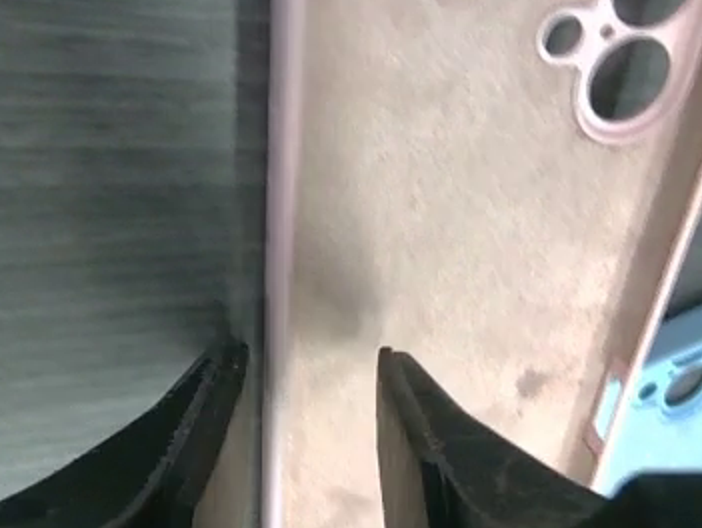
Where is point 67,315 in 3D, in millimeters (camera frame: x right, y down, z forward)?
(-49, 9, 133)

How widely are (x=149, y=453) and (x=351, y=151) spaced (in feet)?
0.213

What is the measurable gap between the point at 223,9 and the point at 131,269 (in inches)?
1.83

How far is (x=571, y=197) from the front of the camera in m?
0.158

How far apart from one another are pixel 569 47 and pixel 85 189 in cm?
8.7

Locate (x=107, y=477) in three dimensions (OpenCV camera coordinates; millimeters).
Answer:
(-26, 22, 82)

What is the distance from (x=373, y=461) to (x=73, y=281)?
85mm

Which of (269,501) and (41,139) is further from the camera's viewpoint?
(269,501)

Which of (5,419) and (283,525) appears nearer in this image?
(5,419)

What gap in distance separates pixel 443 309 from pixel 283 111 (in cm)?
5.8

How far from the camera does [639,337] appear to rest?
179 millimetres

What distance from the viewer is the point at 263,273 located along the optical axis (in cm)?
14.5

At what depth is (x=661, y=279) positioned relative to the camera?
0.171 metres

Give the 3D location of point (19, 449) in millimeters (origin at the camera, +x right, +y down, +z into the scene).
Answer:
(-62, 35, 144)

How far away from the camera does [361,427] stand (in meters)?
0.174

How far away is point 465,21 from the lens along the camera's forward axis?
12.9 cm

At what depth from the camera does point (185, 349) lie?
148 mm

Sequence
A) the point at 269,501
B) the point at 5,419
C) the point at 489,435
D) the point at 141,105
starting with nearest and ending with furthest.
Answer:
1. the point at 489,435
2. the point at 141,105
3. the point at 5,419
4. the point at 269,501

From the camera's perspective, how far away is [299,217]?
0.138 m

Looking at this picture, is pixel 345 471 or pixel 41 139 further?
pixel 345 471

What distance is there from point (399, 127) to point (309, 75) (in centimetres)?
2.0

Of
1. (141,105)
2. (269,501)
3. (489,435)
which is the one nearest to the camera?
(489,435)

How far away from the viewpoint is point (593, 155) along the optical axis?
154 millimetres
